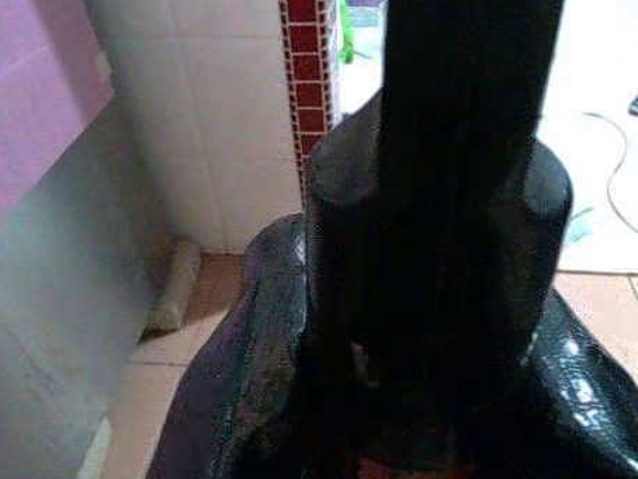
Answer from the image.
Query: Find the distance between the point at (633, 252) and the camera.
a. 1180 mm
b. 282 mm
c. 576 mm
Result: a.
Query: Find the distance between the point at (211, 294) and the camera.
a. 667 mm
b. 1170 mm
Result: b.
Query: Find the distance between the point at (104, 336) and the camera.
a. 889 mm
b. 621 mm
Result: a.
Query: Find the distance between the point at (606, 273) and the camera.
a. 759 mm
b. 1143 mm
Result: b.
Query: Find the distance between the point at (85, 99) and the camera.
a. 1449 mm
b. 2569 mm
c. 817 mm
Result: c.
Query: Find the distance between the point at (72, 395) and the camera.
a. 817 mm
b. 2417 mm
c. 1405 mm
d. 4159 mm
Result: a.
